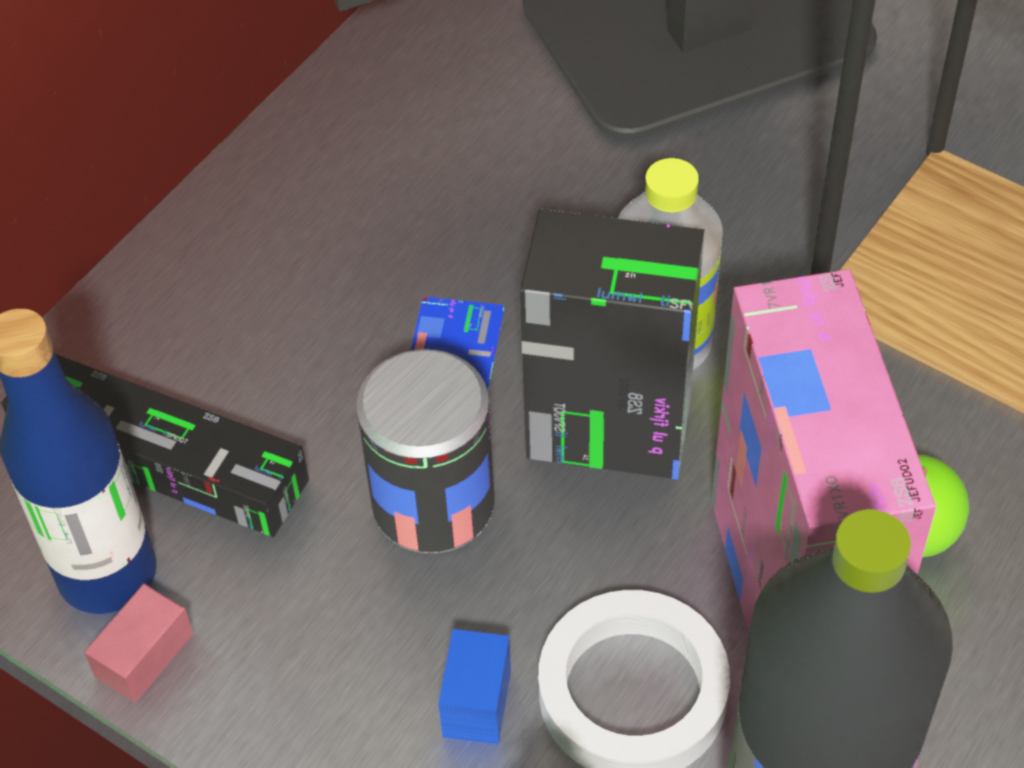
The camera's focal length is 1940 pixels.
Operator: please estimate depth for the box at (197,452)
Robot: 45.4 inches or so.
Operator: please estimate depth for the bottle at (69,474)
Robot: 40.2 inches or so.
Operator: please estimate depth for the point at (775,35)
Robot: 54.5 inches or so.
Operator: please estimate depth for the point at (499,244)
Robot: 50.8 inches or so.
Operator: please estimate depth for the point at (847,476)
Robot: 36.6 inches or so.
